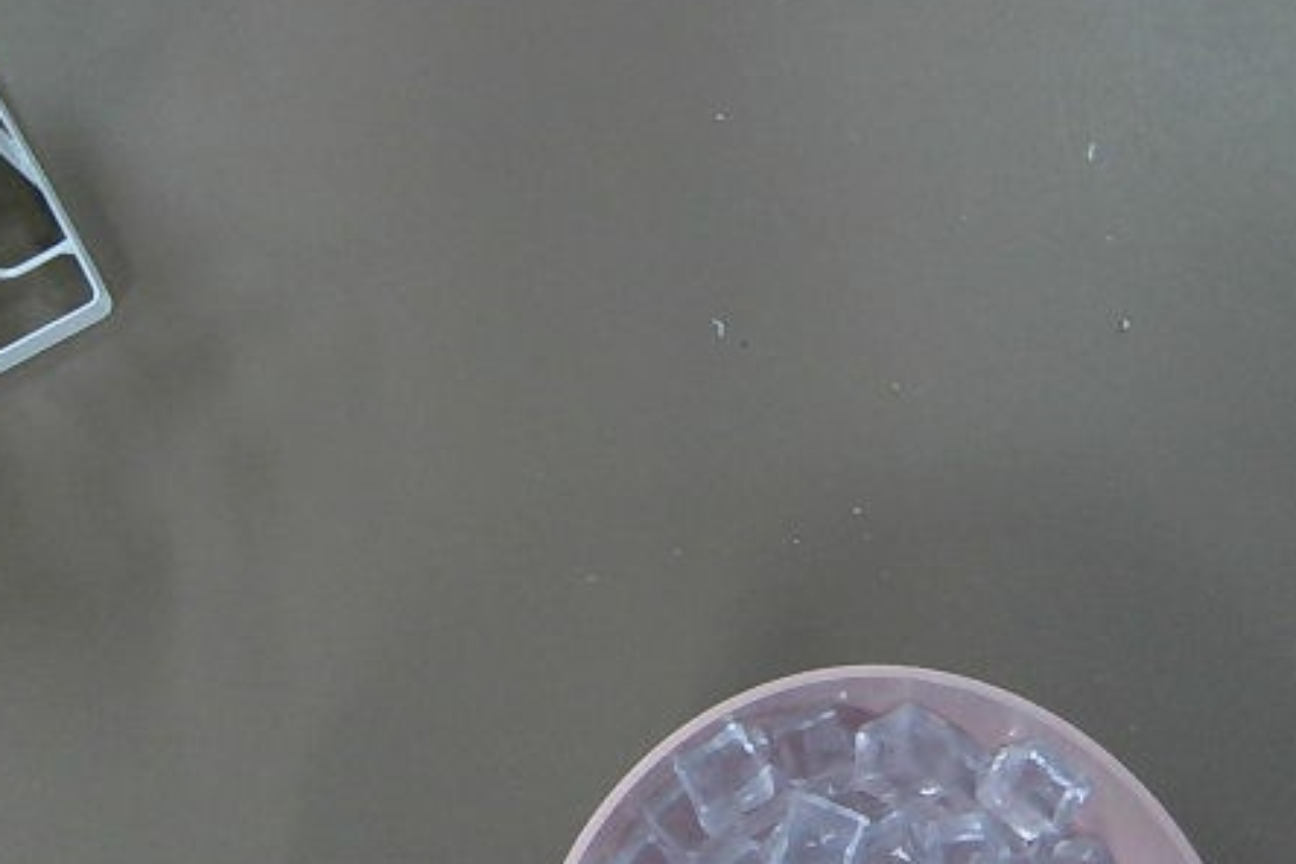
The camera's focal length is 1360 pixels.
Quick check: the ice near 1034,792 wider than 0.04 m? no
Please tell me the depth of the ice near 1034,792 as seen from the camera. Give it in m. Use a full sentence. Relative to the camera, the ice near 1034,792 sits at a depth of 0.398 m.
